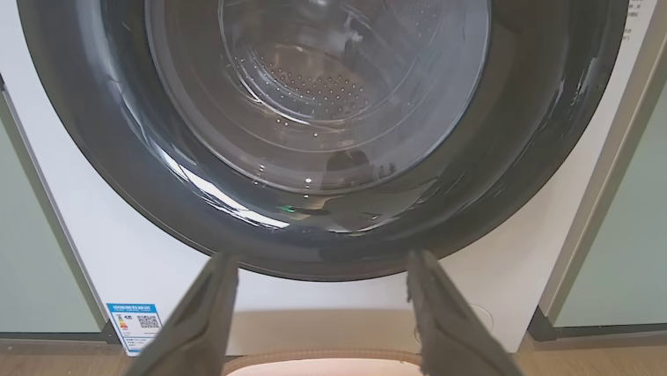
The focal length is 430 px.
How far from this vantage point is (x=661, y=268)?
571mm

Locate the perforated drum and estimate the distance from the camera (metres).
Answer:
[321,85], 0.442 metres

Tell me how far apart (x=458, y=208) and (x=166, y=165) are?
302mm

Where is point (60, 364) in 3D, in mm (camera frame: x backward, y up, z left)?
(-690, -289, 448)

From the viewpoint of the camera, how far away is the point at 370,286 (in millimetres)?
570

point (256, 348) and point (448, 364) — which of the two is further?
point (256, 348)

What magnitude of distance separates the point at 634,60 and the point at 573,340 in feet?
1.660

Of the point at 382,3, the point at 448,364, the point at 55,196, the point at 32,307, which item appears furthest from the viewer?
the point at 32,307

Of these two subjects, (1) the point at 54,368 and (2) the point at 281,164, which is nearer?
(2) the point at 281,164

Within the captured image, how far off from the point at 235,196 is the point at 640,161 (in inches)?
17.56

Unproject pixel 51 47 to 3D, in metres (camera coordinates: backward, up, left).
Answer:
(-0.364, 0.117, 0.235)

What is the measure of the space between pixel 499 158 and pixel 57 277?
1.834 ft

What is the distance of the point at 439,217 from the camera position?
45.5cm

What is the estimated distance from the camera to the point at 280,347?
64.2 centimetres

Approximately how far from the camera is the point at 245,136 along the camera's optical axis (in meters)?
0.472

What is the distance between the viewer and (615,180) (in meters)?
0.489

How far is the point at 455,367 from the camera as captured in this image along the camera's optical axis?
3.03 inches

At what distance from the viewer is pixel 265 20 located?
1.337 ft
